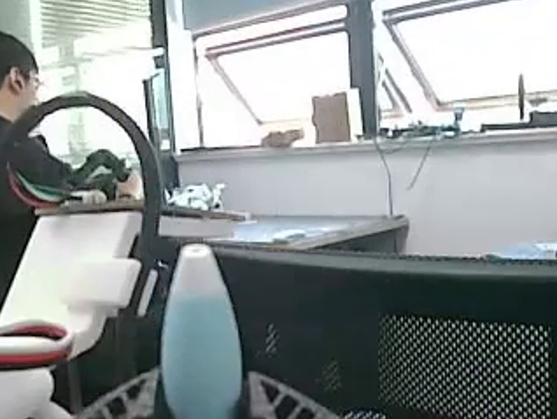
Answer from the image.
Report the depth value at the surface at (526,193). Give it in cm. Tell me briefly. From the lens, the surface at (526,193) is about 251 centimetres away.
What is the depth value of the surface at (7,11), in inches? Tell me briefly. The camera is separated from the surface at (7,11) by 119 inches.
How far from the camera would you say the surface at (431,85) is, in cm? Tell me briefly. From the viewpoint of this photo, the surface at (431,85) is 268 centimetres away.
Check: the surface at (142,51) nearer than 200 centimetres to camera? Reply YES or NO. NO.
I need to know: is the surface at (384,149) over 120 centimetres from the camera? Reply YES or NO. YES.
